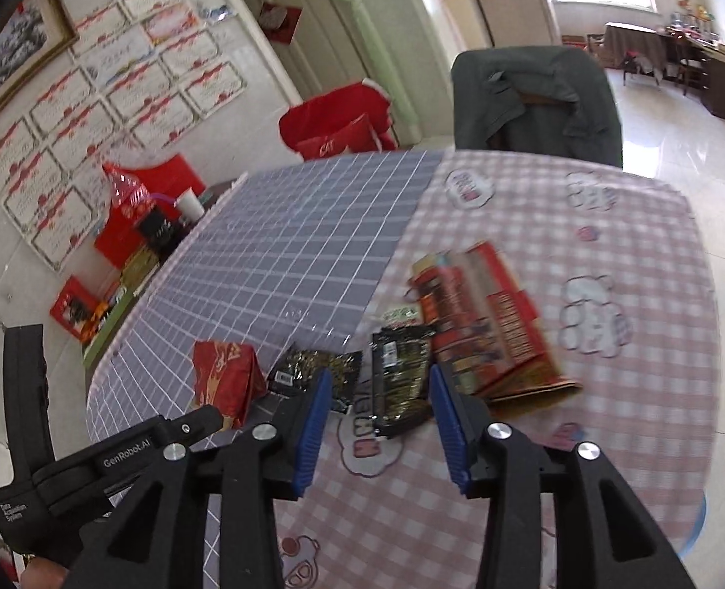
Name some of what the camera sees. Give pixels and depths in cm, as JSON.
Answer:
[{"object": "dark foil snack wrapper", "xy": [401, 377], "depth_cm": 22.4}]

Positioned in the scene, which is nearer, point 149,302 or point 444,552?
point 444,552

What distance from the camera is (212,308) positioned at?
0.449 metres

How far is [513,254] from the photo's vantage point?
271 mm

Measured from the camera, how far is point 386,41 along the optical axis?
5.203 feet

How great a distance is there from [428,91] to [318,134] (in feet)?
4.327

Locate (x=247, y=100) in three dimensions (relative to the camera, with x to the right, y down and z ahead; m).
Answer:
(-0.526, -0.871, 1.113)

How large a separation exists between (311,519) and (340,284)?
0.246 metres

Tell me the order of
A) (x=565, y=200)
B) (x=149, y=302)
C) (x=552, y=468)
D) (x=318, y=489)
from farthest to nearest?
(x=149, y=302) > (x=565, y=200) > (x=318, y=489) > (x=552, y=468)

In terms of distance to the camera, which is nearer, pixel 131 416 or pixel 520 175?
pixel 520 175

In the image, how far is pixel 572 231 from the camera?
254 millimetres

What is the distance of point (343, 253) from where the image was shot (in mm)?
382

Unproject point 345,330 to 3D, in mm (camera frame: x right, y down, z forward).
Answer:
(-17, 36, 304)

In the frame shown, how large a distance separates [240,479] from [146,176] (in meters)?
0.981

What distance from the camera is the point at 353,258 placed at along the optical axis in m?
0.368

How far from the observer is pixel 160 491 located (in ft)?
0.175

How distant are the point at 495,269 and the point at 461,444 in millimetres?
210

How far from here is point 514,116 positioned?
2.498ft
